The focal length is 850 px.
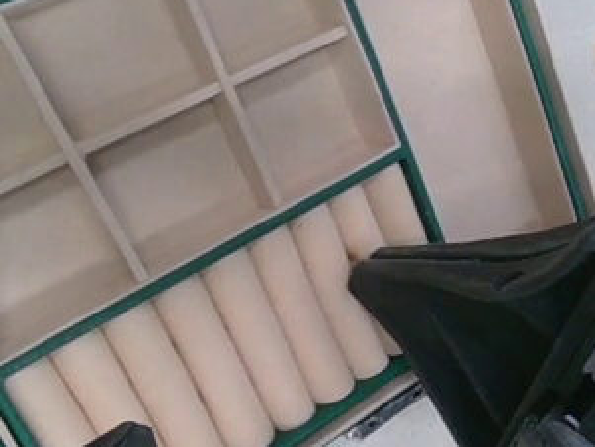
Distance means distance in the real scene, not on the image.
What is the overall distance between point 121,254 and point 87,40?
0.202 feet

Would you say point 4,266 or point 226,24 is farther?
point 226,24

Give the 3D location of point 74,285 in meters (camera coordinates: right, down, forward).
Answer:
(-0.063, 0.018, 0.252)

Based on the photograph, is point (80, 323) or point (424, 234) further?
point (424, 234)

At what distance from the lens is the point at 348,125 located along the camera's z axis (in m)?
0.293

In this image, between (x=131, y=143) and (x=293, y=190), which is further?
(x=293, y=190)

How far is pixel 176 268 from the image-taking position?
25.5 centimetres

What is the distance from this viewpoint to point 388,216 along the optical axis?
28.9cm

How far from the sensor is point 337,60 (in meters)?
0.287

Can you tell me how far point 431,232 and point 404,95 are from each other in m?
0.050

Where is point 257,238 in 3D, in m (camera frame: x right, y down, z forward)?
(-0.011, 0.005, 0.268)

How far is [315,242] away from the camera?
27.6 cm

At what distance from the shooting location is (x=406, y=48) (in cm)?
30.6

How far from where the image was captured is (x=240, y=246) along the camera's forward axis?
10.36 inches

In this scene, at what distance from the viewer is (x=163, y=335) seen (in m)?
0.256

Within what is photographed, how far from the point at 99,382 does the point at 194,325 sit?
0.105 ft

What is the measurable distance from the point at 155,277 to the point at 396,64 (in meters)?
0.117

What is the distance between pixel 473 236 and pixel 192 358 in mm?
122

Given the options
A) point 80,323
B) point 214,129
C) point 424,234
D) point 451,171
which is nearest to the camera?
point 80,323

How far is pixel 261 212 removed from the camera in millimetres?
272

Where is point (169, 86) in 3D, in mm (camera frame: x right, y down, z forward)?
(-38, -41, 266)

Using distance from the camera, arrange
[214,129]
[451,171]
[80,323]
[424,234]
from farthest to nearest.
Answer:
[451,171]
[424,234]
[214,129]
[80,323]
